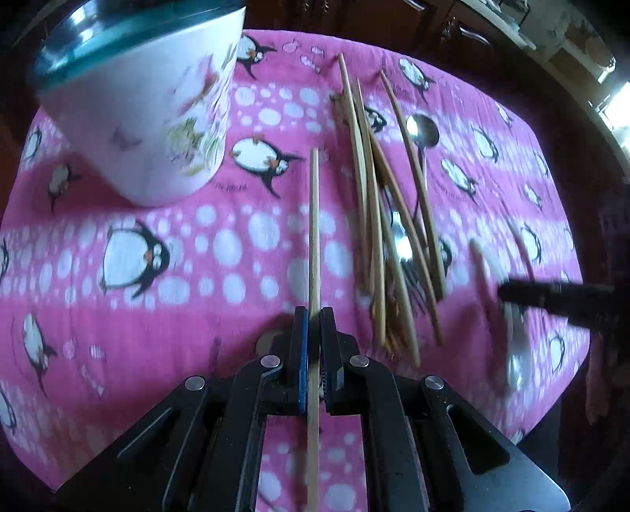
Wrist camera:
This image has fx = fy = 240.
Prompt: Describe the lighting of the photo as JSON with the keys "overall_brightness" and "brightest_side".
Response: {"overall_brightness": "dim", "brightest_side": "right"}

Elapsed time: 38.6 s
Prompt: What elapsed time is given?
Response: 38.6 s

Prompt: the depth at the floral white cup @ <149, 130>?
Response: 7.7 centimeters

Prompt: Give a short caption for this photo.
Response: Gripper holding a wooden chopstick

Prompt: Estimate depth: the pink penguin-print cloth @ <196, 315>.
Response: 11.6 centimeters

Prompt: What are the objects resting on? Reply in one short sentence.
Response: They are resting on a surface covered with a pink patterned cloth.

Prompt: Is the single wooden chopstick @ <314, 220> nearer the camera than pixel <402, 88>, or is it the reverse?
Response: the single wooden chopstick @ <314, 220>

